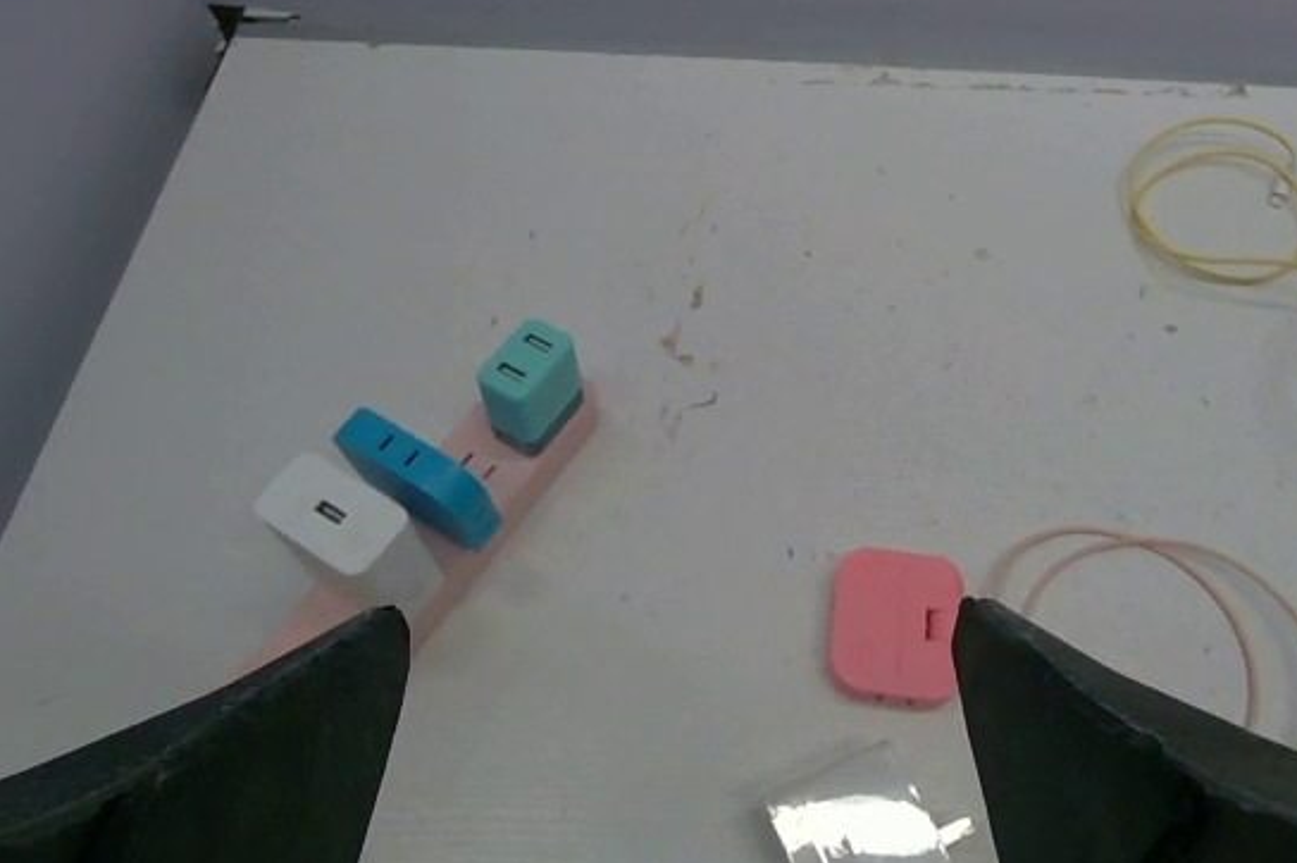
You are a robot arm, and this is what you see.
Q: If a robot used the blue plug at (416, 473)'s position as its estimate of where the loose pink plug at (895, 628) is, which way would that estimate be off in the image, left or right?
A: Left.
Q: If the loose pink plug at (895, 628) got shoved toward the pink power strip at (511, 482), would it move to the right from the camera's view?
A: No.
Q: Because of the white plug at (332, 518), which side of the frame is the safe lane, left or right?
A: Right.
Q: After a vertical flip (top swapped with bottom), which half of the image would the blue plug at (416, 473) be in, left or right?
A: Left.
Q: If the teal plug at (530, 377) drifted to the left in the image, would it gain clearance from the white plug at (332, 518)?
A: No.
